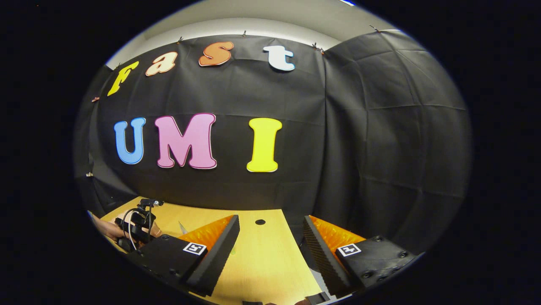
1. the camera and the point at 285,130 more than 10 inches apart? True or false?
true
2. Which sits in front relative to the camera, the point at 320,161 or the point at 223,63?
the point at 223,63
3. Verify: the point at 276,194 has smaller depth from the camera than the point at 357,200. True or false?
false
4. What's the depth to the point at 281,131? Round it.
about 27 inches
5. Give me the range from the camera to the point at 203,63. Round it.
about 20 inches
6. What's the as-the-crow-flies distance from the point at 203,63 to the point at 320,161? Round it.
about 38 inches
